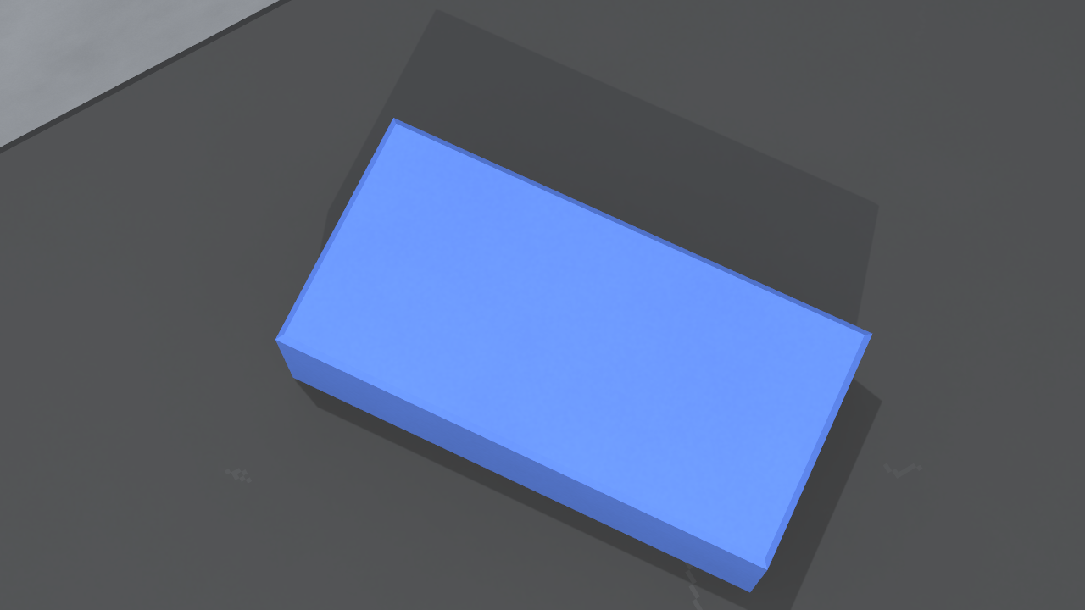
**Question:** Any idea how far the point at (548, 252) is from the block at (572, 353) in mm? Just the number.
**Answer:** 16

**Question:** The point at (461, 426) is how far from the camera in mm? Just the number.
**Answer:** 294

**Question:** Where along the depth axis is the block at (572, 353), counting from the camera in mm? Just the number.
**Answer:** 296

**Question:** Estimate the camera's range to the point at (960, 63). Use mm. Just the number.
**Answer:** 337

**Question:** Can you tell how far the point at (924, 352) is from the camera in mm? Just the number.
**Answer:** 323

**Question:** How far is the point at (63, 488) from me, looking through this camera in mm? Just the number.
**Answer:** 316

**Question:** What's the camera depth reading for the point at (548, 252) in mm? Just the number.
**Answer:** 301

